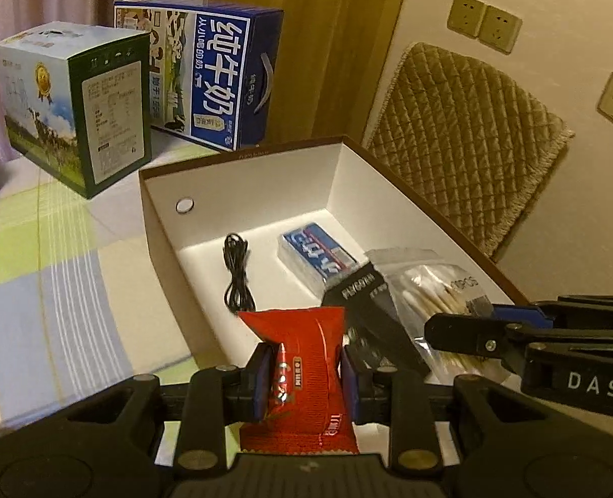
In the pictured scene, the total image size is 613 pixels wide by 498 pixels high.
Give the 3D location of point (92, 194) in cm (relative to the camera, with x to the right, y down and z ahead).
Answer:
(-28.7, -7.5, 44.2)

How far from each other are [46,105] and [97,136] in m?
0.090

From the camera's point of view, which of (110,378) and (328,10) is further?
(328,10)

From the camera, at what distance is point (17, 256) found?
35.3 cm

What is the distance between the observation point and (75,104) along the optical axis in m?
0.348

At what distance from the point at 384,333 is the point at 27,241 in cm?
42.5

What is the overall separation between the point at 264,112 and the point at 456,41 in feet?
1.595

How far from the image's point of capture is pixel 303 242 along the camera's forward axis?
40.8cm

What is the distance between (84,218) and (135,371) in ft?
0.754

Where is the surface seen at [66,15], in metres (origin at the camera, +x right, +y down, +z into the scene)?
(-0.820, -0.808, 0.903)

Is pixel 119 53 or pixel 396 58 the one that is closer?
pixel 119 53

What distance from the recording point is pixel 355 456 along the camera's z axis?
0.198ft

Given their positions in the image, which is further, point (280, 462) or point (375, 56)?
point (375, 56)

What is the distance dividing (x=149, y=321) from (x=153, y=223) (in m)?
0.105

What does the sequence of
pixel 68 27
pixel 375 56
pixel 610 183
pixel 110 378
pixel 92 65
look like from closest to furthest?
pixel 110 378, pixel 92 65, pixel 68 27, pixel 610 183, pixel 375 56

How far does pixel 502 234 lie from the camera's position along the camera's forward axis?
2.254ft

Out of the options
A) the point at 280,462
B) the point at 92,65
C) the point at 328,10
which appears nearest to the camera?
the point at 280,462

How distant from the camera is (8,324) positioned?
0.293 m

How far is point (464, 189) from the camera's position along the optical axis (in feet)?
2.426

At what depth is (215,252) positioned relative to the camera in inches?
16.28

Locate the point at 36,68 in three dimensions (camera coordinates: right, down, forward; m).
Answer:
(-0.337, -0.229, 0.340)

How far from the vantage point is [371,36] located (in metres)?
0.781

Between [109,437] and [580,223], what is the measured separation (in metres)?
0.824
